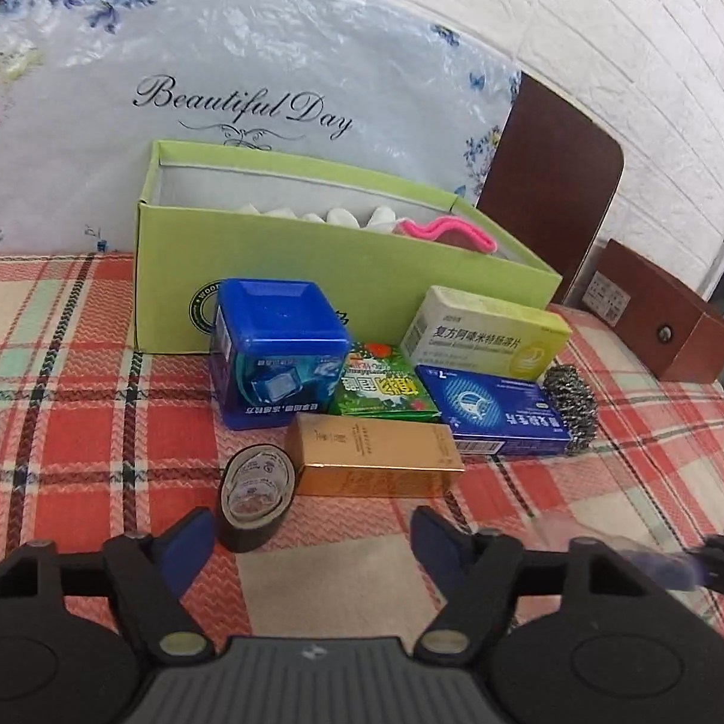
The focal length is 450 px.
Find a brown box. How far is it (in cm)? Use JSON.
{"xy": [341, 455], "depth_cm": 19.7}
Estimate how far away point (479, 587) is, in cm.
7.5
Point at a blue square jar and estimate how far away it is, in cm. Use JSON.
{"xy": [278, 342], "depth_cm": 18.9}
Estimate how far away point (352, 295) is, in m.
0.247
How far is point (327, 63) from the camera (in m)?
0.275
